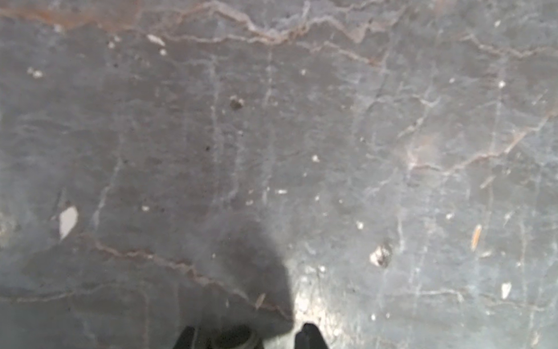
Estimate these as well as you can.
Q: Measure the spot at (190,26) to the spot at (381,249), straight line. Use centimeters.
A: 7.5 cm.
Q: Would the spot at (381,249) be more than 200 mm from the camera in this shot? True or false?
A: False.
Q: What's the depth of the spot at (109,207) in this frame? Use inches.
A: 3.4 in.
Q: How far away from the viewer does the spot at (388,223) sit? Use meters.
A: 0.109 m.
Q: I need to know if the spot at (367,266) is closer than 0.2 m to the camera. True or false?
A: True.
